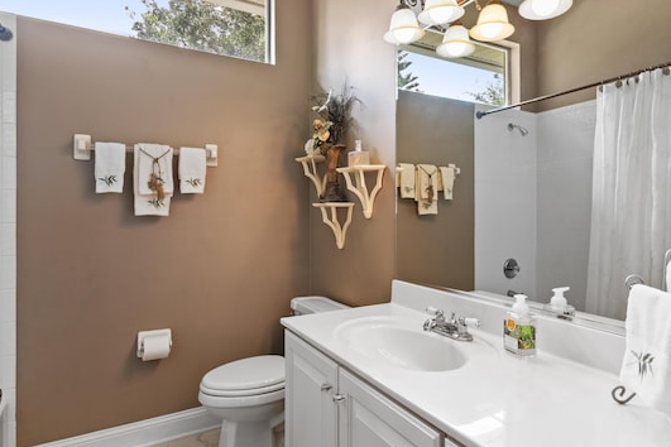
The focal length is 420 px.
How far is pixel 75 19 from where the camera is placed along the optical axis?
2.18m

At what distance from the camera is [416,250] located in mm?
1908

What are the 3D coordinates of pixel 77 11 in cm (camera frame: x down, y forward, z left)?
(-108, 220, 131)

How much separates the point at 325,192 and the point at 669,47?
5.30ft

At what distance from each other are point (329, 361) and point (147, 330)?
1.38 meters

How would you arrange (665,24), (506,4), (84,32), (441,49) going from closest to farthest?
(665,24) → (506,4) → (441,49) → (84,32)

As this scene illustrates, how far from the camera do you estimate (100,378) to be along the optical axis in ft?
7.15

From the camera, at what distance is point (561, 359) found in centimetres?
119

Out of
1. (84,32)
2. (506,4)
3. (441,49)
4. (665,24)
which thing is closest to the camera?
(665,24)

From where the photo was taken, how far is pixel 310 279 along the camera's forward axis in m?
2.74

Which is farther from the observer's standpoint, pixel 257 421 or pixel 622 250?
pixel 257 421

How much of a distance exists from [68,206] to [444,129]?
1.84 m

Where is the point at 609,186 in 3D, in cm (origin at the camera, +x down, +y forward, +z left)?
(-11, 117, -78)

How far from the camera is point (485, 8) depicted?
1.54 m

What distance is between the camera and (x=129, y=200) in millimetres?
2241

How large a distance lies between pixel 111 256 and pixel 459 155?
1.80 meters

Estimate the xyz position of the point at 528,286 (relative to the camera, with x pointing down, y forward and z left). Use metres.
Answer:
(0.21, 1.39, -0.66)

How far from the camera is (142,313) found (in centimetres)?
227

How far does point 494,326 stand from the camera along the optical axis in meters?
1.44

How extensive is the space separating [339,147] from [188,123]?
2.82ft

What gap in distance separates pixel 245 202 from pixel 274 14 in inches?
47.4

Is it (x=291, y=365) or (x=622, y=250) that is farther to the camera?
(x=291, y=365)

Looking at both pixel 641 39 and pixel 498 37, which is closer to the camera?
pixel 641 39
